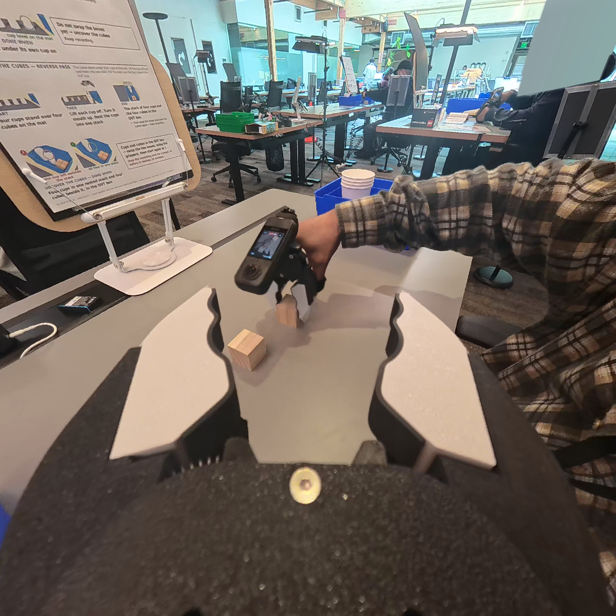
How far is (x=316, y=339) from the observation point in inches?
17.17

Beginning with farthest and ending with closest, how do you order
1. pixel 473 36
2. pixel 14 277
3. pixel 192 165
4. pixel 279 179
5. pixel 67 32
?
pixel 279 179, pixel 473 36, pixel 14 277, pixel 192 165, pixel 67 32

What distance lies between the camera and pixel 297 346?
0.425m

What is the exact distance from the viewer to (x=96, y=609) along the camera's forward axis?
0.036 meters

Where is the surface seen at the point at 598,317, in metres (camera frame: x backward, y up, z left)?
(-0.291, -0.011, -0.327)

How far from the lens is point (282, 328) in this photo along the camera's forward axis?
1.500 ft

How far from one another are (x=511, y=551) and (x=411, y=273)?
1.946 ft

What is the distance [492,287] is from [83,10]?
84.49 inches

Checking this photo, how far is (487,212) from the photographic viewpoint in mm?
358

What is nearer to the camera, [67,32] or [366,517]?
[366,517]

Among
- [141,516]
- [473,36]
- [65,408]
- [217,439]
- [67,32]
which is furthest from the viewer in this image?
[473,36]

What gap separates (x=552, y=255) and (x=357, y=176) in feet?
1.641

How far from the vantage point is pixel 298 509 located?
46mm

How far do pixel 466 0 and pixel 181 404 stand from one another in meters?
4.223

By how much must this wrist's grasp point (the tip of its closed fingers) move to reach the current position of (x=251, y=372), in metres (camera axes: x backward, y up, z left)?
(-0.244, -0.107, 0.084)

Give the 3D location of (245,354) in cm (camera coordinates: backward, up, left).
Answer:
(-36.8, -6.6, 8.9)

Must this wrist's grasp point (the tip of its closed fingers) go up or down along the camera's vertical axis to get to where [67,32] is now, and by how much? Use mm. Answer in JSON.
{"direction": "up", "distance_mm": 393}

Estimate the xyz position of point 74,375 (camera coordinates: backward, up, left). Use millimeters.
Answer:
(-384, -101, 347)

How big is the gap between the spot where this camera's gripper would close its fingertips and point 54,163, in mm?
501

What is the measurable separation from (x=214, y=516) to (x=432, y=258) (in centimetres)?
68.9

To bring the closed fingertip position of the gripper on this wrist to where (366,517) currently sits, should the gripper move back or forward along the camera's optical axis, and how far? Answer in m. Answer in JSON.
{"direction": "back", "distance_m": 0.098}

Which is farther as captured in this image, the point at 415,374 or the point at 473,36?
the point at 473,36

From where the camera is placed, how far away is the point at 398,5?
16.104 feet

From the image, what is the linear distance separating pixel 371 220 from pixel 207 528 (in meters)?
0.389

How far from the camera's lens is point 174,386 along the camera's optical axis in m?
0.072

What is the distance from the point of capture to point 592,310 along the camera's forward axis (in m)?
0.320

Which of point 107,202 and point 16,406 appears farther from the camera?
point 107,202
